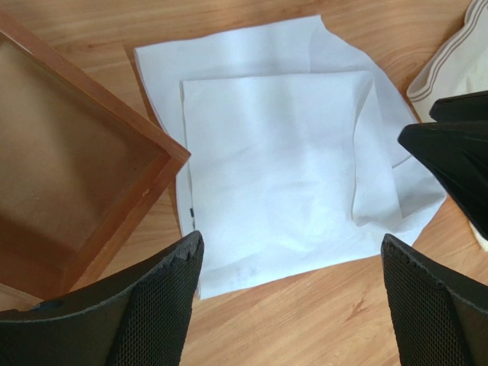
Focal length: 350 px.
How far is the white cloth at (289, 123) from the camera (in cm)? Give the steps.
Physical size ≈ 17.6 cm
Edges: (263, 26), (327, 265)
Size in the image = √((327 - 263)² + (265 - 26)²) = 247 px
Depth = focal length · physical size / size in the image = 350 · 17.6 / 247 = 24.9 cm
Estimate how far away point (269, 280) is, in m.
0.253
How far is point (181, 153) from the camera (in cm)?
17.9
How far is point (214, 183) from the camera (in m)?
0.221
